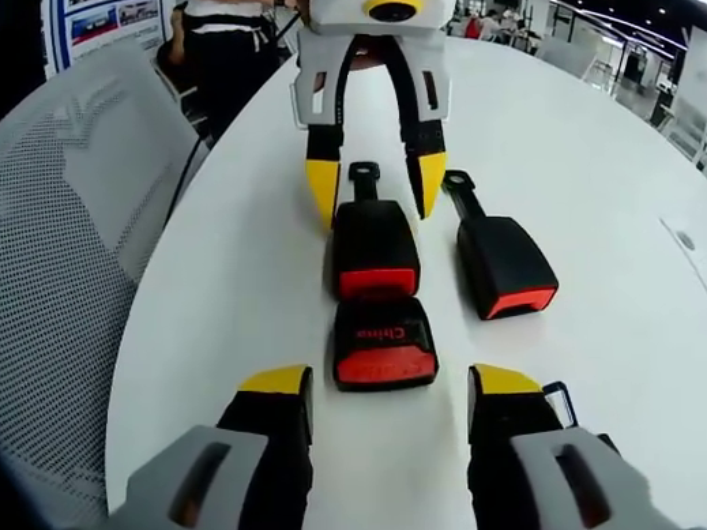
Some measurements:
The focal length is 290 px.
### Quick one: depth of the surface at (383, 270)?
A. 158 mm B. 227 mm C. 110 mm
A

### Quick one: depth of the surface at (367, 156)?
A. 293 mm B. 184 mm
A

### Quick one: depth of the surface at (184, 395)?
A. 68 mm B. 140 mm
B

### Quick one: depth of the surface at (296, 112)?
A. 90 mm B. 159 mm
B

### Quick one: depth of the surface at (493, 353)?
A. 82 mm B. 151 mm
B

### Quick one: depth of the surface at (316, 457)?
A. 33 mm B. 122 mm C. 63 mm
B

